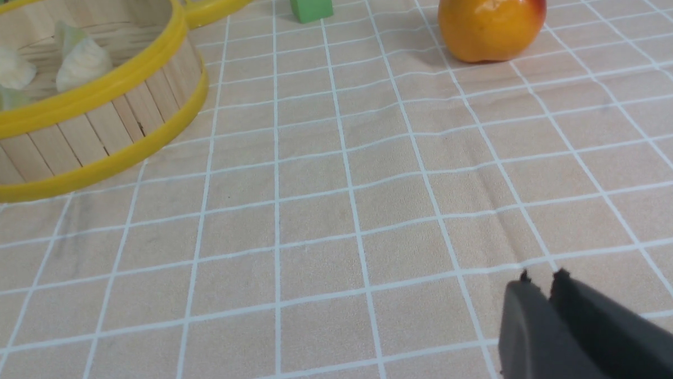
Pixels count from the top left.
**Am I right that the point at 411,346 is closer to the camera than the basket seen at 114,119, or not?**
yes

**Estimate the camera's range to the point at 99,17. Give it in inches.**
19.6 inches

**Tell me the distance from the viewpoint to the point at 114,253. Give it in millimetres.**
316 millimetres

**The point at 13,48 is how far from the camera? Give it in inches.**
18.9 inches

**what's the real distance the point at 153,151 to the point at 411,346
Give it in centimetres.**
25.1 centimetres

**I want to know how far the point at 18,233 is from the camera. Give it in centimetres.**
34.1 centimetres

